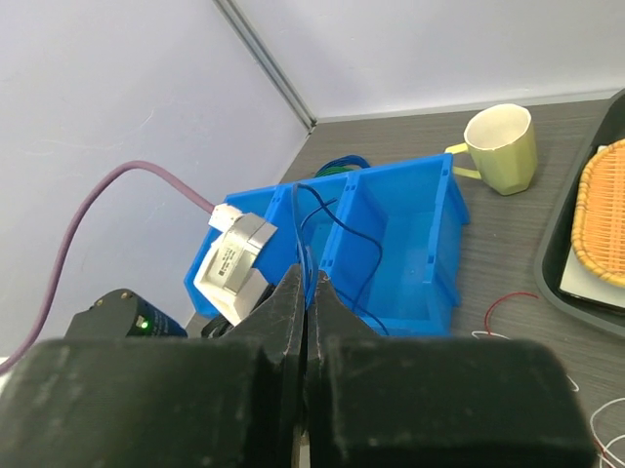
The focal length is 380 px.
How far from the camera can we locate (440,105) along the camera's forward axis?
0.773 metres

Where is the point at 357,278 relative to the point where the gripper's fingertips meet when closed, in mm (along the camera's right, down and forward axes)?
(68, 48, 416)

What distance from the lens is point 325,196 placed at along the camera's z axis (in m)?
0.663

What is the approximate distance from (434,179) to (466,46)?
27.4 cm

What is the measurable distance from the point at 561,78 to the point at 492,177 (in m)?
0.245

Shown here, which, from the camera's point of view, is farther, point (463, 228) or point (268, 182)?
point (268, 182)

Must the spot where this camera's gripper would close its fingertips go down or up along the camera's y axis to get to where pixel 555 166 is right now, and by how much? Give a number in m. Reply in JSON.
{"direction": "up", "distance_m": 0.116}

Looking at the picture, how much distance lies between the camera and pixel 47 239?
654 mm

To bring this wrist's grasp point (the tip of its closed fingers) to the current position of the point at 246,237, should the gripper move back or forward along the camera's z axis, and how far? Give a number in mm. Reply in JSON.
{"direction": "forward", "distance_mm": 82}

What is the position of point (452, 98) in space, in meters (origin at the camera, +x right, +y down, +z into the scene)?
(0.274, -0.267, 0.753)

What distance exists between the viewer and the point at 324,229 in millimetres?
727

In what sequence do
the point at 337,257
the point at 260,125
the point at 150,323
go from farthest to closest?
the point at 260,125, the point at 337,257, the point at 150,323

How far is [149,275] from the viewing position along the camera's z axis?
2.597ft

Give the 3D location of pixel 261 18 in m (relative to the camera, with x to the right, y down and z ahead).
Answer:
(-0.115, -0.470, 0.825)

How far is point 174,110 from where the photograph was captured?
2.564ft

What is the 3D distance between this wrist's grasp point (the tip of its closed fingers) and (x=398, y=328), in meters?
0.356

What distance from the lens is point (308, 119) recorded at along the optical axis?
3.346ft

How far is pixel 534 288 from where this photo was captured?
0.467 m

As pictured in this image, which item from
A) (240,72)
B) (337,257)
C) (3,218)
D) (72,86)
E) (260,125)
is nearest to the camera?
(337,257)

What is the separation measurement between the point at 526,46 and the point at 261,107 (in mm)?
573

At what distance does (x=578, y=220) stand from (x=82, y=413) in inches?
19.08

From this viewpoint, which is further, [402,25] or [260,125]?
[260,125]

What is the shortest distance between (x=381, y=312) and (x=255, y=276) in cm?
34.9

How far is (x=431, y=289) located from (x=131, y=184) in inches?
23.69

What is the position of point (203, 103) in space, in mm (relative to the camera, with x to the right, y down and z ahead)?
(-240, -282, 826)

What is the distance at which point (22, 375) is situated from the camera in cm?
3.2

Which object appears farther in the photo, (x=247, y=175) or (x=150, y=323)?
(x=247, y=175)
